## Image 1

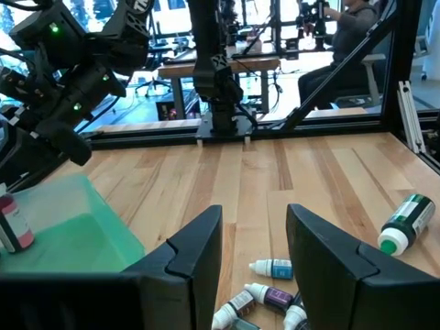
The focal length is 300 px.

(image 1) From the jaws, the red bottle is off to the left as seen in the photo.
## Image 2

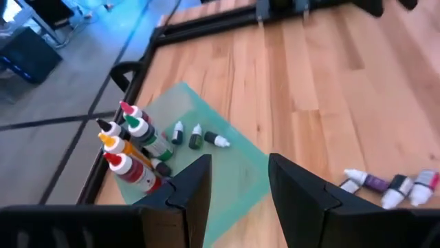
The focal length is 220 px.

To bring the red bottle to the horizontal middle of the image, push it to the right.
